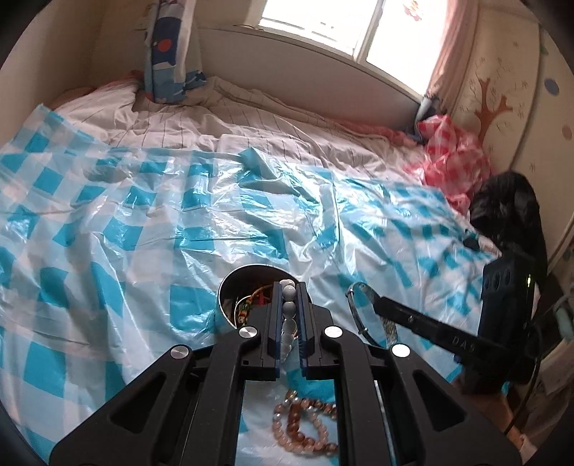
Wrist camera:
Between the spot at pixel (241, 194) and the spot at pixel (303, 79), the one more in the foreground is the spot at pixel (241, 194).
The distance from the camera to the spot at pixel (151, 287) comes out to 21.0cm.
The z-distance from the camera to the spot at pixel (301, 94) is 94.0cm.
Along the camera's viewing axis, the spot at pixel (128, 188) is 33.3cm out.
